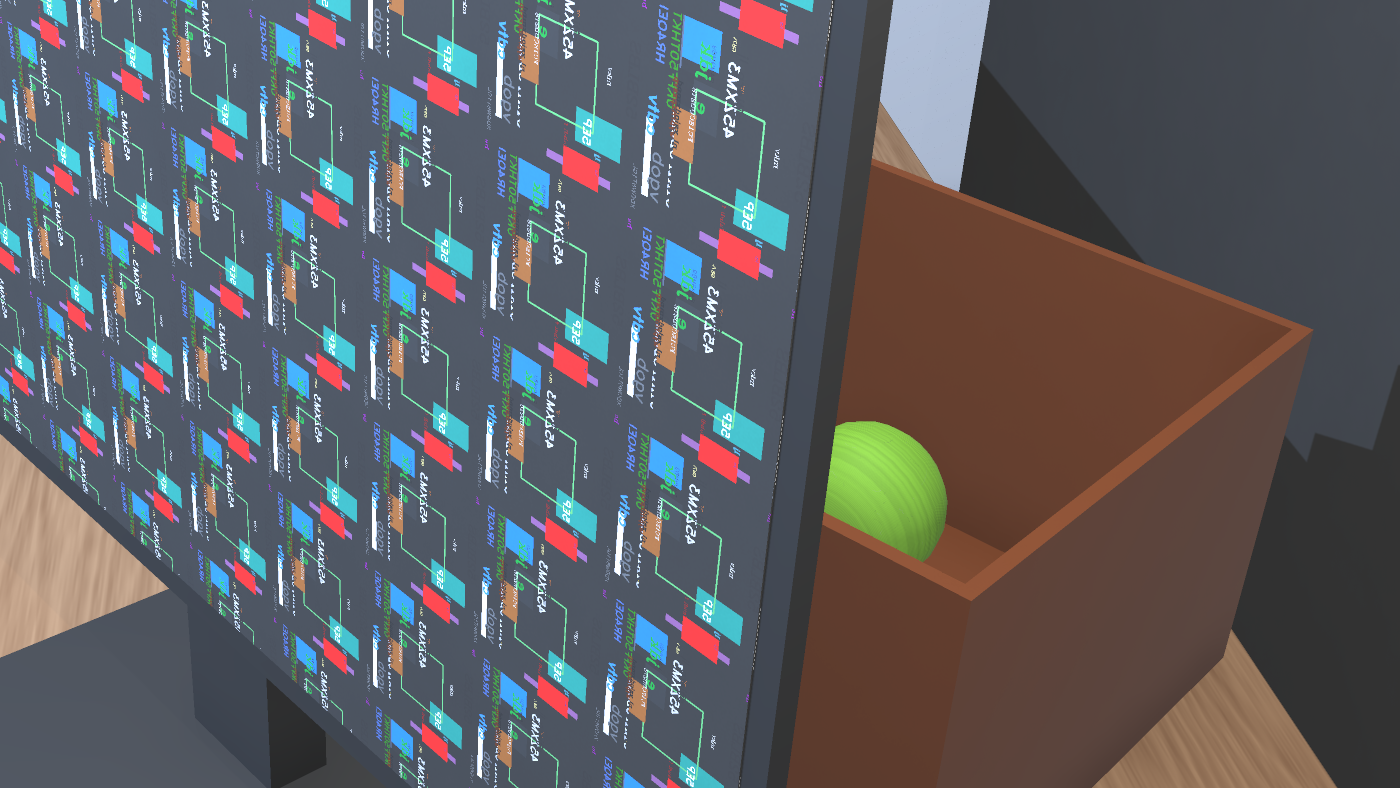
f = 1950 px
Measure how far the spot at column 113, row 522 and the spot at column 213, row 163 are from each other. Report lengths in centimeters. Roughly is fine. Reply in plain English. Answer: The real-world distance between the spot at column 113, row 522 and the spot at column 213, row 163 is approximately 21 cm.
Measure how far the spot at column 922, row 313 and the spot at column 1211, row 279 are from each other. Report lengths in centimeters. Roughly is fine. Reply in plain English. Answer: The real-world distance between the spot at column 922, row 313 and the spot at column 1211, row 279 is approximately 60 cm.
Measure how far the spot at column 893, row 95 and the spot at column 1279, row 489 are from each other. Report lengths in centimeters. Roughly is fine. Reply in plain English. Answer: The real-world distance between the spot at column 893, row 95 and the spot at column 1279, row 489 is approximately 215 cm.
